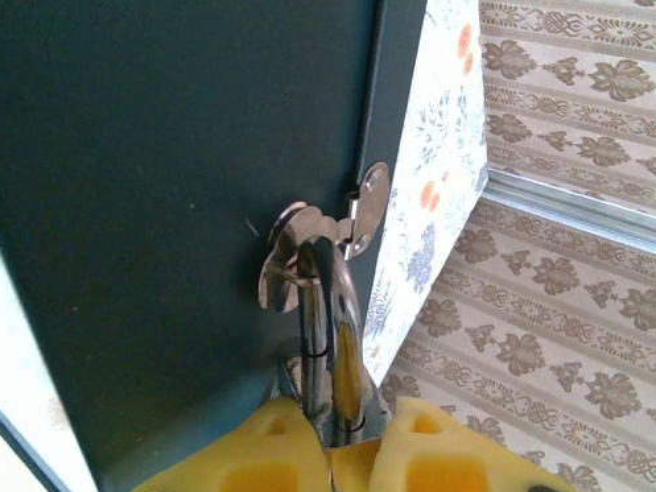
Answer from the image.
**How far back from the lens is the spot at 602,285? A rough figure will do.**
Approximately 31 inches

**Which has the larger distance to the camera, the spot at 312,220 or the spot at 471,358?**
The spot at 471,358

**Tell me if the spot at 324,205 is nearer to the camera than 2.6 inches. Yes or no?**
No

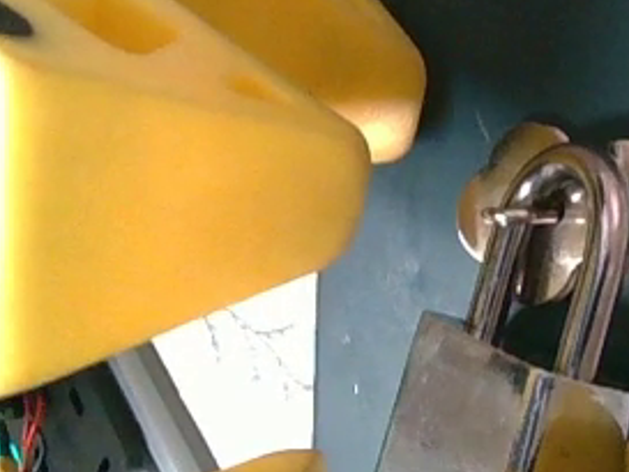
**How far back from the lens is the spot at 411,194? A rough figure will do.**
Approximately 5 inches

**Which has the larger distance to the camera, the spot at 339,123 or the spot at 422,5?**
The spot at 422,5

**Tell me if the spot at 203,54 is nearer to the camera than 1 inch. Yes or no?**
No

